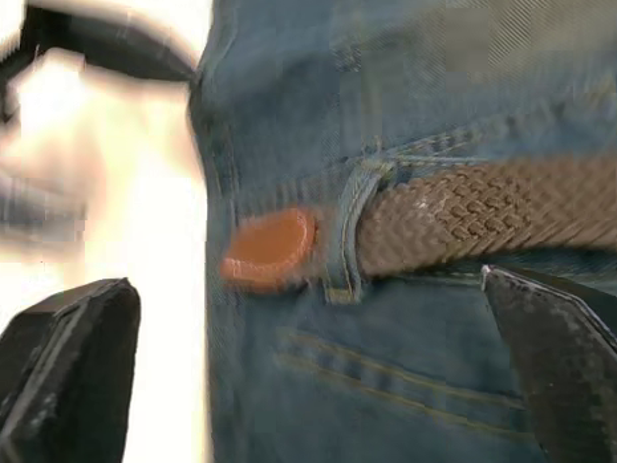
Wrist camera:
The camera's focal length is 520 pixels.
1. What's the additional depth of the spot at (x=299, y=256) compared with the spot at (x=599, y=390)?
0.125 m
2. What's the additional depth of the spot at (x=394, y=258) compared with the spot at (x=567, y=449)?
0.099 m
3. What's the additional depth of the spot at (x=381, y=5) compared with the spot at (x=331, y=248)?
0.047 m
